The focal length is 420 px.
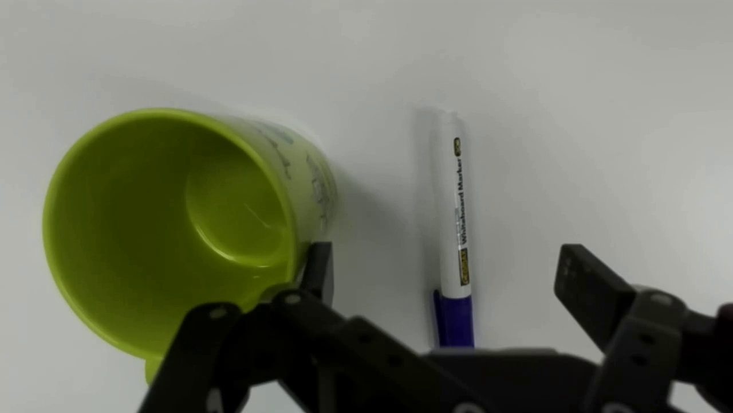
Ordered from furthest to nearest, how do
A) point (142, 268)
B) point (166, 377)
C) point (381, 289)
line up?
1. point (381, 289)
2. point (142, 268)
3. point (166, 377)

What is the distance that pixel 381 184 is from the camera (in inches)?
8.79

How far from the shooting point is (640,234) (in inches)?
8.68

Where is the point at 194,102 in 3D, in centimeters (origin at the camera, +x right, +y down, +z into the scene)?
(-9.2, -5.6, 22.1)

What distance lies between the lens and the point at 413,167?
0.221 meters

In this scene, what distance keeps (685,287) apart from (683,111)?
0.303 ft

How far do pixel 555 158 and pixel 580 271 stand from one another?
90mm

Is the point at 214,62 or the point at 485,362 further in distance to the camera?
the point at 214,62

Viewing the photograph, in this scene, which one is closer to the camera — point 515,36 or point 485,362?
point 485,362

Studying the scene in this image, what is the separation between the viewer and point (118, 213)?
0.542 ft

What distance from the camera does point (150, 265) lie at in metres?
0.178

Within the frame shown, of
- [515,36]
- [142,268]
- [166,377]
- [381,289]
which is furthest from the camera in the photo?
[381,289]

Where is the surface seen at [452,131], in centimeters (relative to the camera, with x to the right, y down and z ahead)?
(4.1, -3.8, 20.6)

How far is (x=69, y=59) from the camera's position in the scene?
221 mm

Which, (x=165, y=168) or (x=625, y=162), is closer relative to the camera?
(x=165, y=168)

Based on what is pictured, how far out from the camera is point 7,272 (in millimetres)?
247

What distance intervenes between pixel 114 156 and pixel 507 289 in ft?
0.641

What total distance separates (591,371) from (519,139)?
0.146 m

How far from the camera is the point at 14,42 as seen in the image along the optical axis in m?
0.221

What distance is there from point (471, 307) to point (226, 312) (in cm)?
14.8

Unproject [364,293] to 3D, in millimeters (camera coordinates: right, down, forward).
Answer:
(-3, 48, 235)

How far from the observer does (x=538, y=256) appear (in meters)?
0.226

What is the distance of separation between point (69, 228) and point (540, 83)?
0.211m
